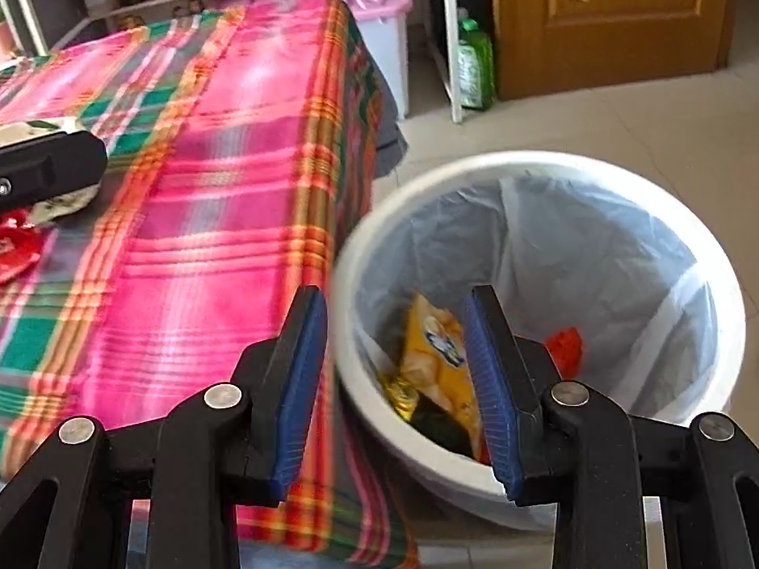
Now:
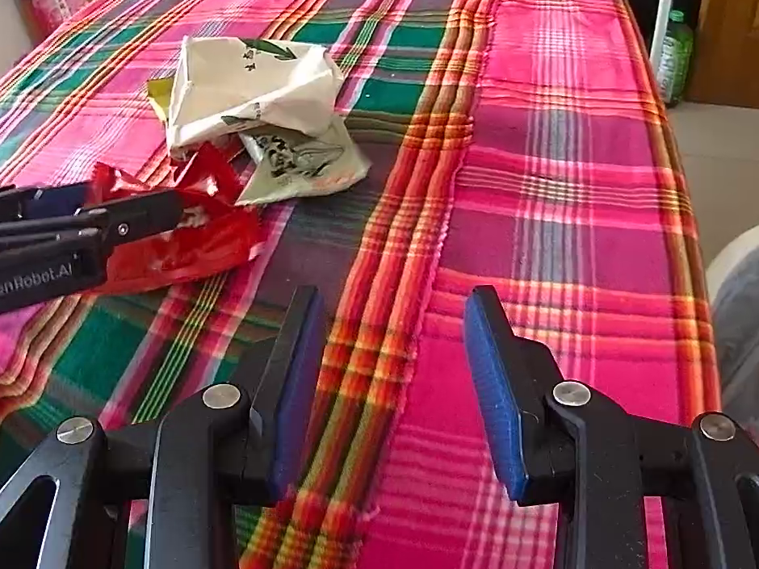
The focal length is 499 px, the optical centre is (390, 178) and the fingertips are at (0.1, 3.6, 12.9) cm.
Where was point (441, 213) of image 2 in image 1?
[140, 208]
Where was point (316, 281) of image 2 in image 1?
[68, 263]
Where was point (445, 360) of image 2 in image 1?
[130, 289]
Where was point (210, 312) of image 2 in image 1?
[13, 295]
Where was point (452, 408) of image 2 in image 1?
[132, 315]
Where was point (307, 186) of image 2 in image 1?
[65, 210]
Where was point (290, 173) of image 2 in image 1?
[57, 205]
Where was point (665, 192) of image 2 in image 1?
[303, 161]
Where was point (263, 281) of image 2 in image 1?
[42, 271]
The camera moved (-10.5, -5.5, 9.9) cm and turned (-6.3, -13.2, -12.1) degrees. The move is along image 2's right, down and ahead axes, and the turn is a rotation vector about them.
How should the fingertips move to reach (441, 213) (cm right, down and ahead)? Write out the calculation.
Same point in image 1: (140, 208)
Lens distortion: too large to triangulate
Depth ≈ 21.1 cm
Right of the camera = (x - centre x) · depth / focal length = (441 - 390) · 21.1 / 499 = 2.2 cm
Down from the camera = (y - centre y) · depth / focal length = (213 - 178) · 21.1 / 499 = 1.5 cm
Offset = (right, down, depth) - fingertips = (2.2, 1.5, 21.1) - (0.1, 3.6, 12.9) = (2.1, -2.1, 8.2) cm
Between the fingers? no
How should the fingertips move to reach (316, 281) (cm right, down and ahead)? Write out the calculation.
Same point in image 1: (68, 263)
Lens distortion: large, but it mostly cancels out here
Without the rotation = (68, 263) rotated by (6.3, 13.2, 12.1) degrees = (209, 151)
Shift in y = 151 - 281 = -130 px
Pixels from centre = 151 - 178 = -27 px
Depth = (focal length · move down - pixels from centre · move ahead) / shift = (499 · (-5.5) - (-27) · 9.9) / (-130) = (-2744.5 - (-267.3)) / (-130) = -2477.2 / (-130) = 19.1 cm
Right of the camera = (x - centre x) · depth / focal length = (316 - 390) · 19.1 / 499 = -2.8 cm
Down from the camera = (y - centre y) · depth / focal length = (281 - 178) · 19.1 / 499 = 3.9 cm
Offset = (right, down, depth) - fingertips = (-2.8, 3.9, 19.1) - (0.1, 3.6, 12.9) = (-2.9, 0.3, 6.2) cm
Between the fingers? no
